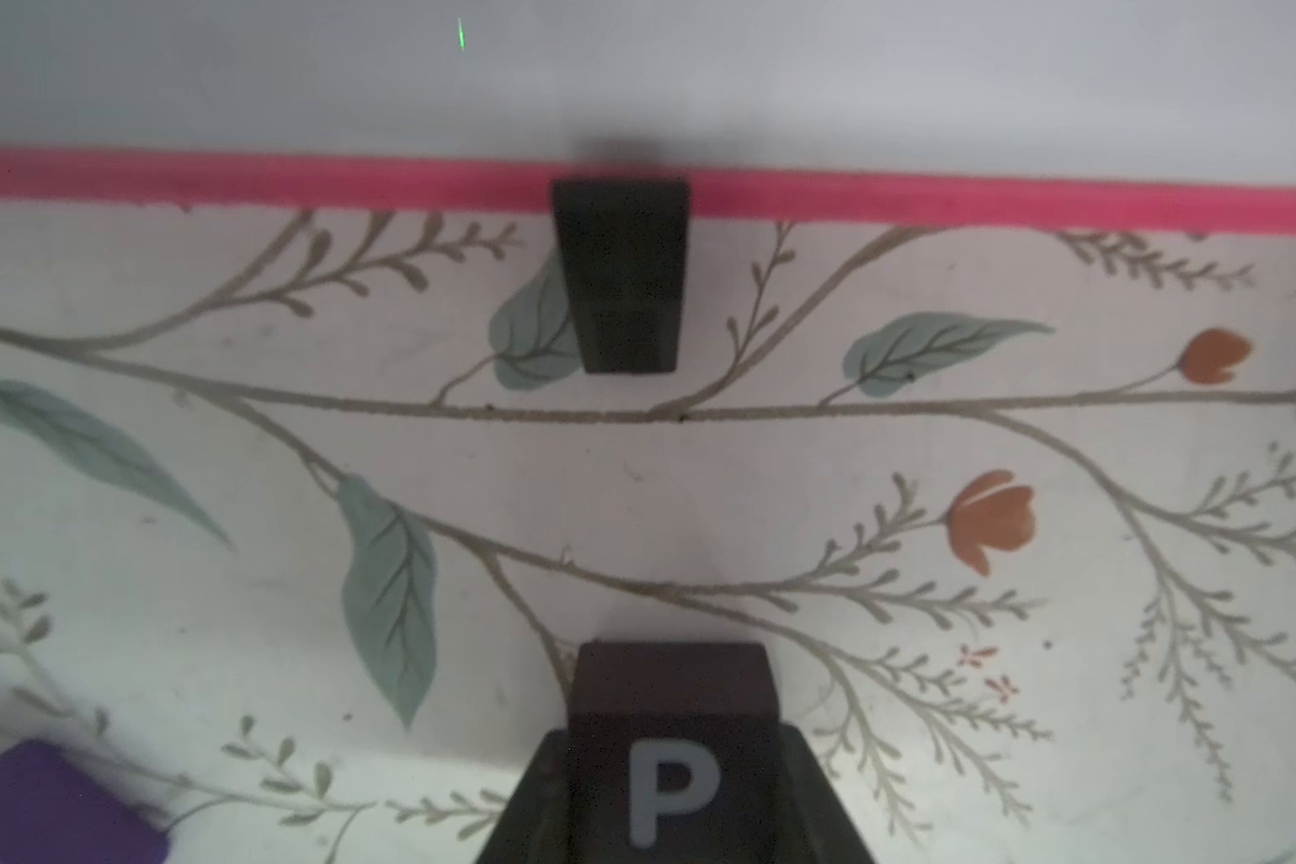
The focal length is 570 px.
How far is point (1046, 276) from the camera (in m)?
0.09
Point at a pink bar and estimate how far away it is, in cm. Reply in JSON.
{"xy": [47, 173], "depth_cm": 8.3}
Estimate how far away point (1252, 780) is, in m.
0.11
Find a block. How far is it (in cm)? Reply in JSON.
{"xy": [670, 706], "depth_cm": 8.2}
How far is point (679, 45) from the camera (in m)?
0.08
